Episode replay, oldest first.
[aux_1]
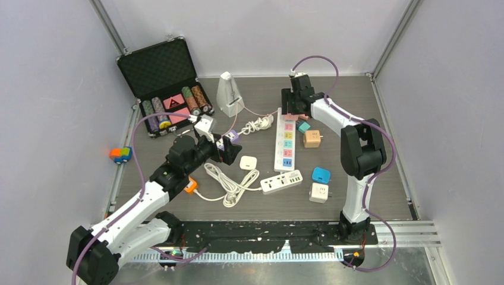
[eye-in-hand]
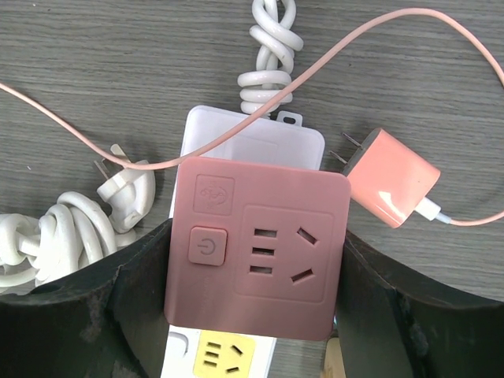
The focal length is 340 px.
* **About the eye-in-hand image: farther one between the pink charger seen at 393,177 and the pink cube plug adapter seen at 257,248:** the pink charger
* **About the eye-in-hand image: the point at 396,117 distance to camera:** 0.209 meters
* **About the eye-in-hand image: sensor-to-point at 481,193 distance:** 0.209 meters
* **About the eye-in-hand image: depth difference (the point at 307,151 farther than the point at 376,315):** 0.102 meters
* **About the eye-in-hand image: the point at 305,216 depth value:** 0.112 meters
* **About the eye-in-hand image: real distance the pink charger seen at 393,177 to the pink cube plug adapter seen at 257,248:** 0.110 meters
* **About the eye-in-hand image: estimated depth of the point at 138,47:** 0.218 meters
